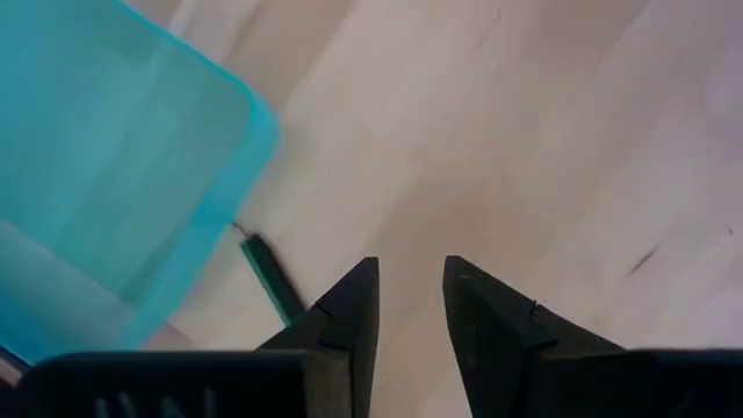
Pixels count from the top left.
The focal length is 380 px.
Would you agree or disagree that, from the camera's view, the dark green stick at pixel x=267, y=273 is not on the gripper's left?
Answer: disagree
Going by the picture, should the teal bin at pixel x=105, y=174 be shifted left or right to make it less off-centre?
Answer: right
